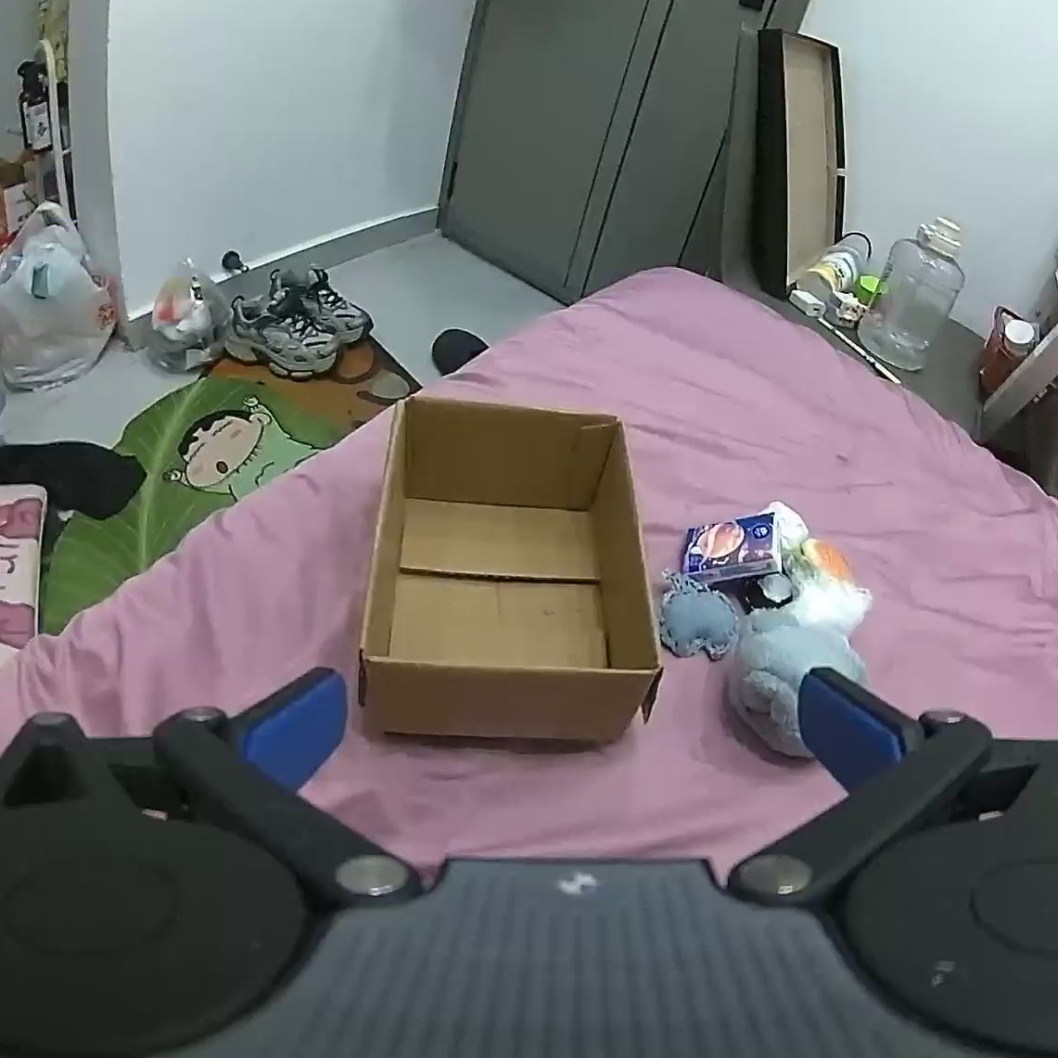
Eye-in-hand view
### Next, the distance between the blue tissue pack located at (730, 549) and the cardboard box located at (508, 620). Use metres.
From the blue tissue pack located at (730, 549) to the cardboard box located at (508, 620) it is 0.175 metres.

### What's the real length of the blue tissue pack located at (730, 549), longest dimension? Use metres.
From one end to the other, the blue tissue pack located at (730, 549) is roughly 0.074 metres.

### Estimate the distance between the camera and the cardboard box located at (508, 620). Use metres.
The camera's distance to the cardboard box located at (508, 620) comes out to 0.455 metres.

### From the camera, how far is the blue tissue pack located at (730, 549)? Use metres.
The camera sees the blue tissue pack located at (730, 549) at a depth of 0.509 metres.

